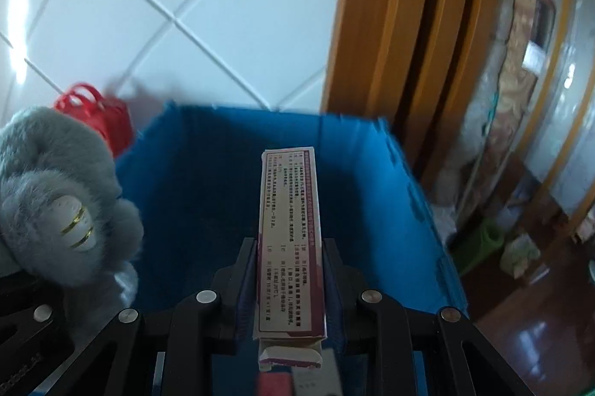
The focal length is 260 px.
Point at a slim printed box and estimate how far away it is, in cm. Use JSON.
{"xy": [290, 304], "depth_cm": 9.3}
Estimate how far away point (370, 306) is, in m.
0.069
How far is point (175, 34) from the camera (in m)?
0.545
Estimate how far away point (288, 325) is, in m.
0.088
